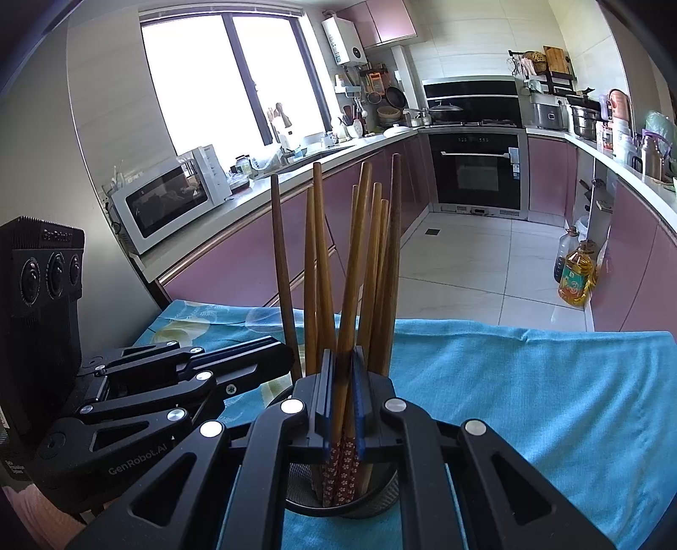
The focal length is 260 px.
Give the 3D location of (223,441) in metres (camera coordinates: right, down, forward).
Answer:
(-0.034, 0.043, 0.061)

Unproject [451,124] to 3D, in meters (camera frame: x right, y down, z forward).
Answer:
(0.935, -1.408, 1.686)

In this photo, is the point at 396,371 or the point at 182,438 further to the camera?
the point at 396,371

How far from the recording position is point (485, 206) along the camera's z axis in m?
1.912

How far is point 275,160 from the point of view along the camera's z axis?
137.6 centimetres

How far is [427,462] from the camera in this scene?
2.08 inches

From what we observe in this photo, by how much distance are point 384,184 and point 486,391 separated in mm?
1539

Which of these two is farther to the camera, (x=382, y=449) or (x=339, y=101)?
(x=339, y=101)

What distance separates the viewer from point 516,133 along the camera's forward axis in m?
1.330

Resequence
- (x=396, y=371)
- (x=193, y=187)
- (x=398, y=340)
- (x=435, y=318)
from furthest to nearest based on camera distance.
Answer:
(x=435, y=318), (x=193, y=187), (x=398, y=340), (x=396, y=371)

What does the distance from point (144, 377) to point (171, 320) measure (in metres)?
0.438

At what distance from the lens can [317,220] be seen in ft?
0.420

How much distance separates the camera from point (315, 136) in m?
1.679

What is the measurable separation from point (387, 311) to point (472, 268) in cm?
159.4

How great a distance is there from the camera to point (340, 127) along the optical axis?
1909 mm

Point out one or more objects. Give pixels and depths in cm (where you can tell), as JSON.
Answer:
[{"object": "light brown chopstick", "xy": [356, 254], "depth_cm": 13.1}, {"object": "cloth", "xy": [529, 381], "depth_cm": 19.2}, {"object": "microwave", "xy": [169, 199], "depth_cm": 72.4}, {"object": "holder", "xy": [381, 499]}]

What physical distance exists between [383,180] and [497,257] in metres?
0.909

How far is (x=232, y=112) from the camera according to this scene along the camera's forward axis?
126.8 cm
